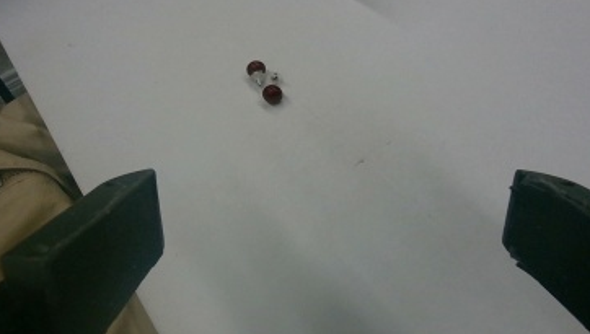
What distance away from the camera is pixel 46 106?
22.4 cm

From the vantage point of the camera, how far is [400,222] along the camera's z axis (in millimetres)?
164

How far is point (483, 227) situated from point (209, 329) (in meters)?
0.128

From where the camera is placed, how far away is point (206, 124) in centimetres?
20.3

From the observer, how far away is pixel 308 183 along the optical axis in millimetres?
178

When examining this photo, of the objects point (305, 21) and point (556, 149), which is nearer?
point (556, 149)

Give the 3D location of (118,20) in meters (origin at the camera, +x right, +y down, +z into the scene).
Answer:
(-0.130, -0.108, 0.259)

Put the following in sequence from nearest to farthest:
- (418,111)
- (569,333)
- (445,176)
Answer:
(569,333), (445,176), (418,111)

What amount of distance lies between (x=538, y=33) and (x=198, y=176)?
0.218m

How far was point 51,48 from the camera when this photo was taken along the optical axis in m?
0.252

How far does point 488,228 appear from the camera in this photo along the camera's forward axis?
15.8 cm

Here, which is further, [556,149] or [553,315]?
[556,149]

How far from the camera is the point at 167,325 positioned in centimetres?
15.3

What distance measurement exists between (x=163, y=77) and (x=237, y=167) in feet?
0.284

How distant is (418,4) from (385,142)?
113 millimetres

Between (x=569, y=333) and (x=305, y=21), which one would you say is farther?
(x=305, y=21)

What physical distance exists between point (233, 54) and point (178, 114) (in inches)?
2.17

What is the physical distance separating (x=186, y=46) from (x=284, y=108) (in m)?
0.089

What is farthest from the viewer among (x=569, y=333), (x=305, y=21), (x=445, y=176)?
(x=305, y=21)

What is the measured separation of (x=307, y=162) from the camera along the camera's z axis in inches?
7.25

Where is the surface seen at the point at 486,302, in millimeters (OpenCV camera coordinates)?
(78, 55, 144)

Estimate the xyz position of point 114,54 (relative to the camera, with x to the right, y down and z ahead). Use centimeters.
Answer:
(-12.3, -7.7, 24.1)

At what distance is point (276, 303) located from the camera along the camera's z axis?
153 mm
